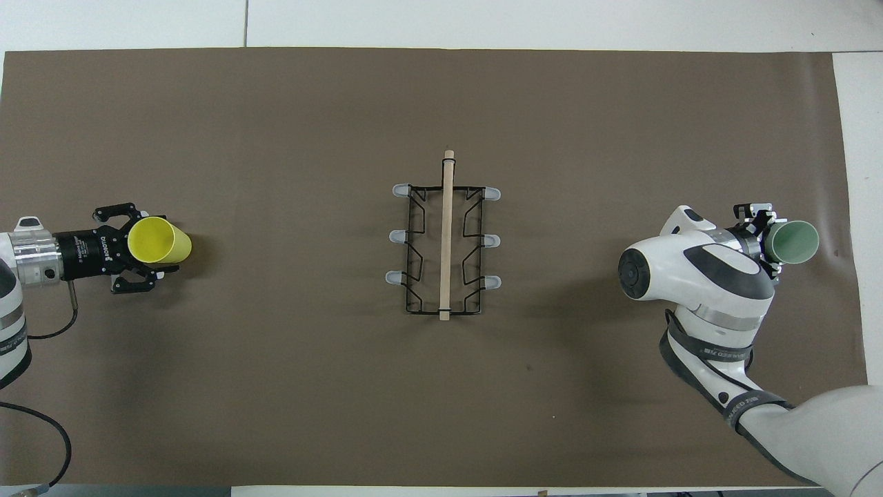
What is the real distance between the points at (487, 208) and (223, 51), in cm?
58.2
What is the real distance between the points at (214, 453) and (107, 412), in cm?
19.9
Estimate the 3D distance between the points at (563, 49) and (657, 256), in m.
0.488
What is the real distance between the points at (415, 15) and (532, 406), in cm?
76.0
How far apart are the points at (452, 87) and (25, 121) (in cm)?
80.4
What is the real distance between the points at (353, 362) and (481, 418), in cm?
24.5
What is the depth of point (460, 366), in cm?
83.8
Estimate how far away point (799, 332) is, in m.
0.843
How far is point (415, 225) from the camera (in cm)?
85.8
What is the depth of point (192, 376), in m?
0.824
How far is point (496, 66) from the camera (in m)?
0.895
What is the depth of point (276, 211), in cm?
87.1
